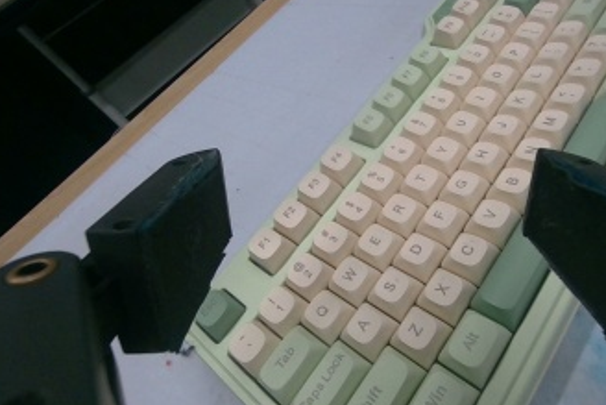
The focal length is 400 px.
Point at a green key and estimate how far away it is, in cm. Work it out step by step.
Location: (283, 372)
Edge pixels: (274, 352), (308, 377)
Size in pixels = √((308 - 274)² + (377 - 352)²) = 42 px
Actual size ≈ 1.7 cm
Distance from the camera = focal length · actual size / size in pixels = 400 · 1.7 / 42 = 16.2 cm
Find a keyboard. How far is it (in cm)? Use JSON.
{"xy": [387, 309], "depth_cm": 16.0}
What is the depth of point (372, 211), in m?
0.187
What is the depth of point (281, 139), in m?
0.304
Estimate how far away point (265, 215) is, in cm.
26.1
